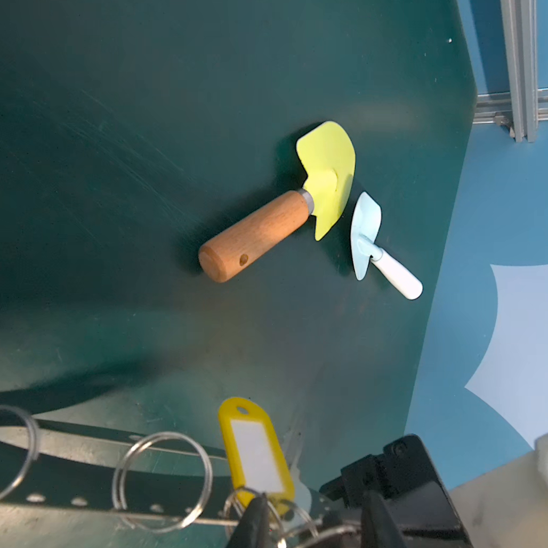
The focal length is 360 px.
depth from camera for the pale blue trowel @ [367, 252] Answer: 0.358 metres
narrower than 0.01 metres, the wooden handle @ [228, 252]? Answer: No
Quick one: depth of the wooden handle @ [228, 252]? Answer: 0.194 metres
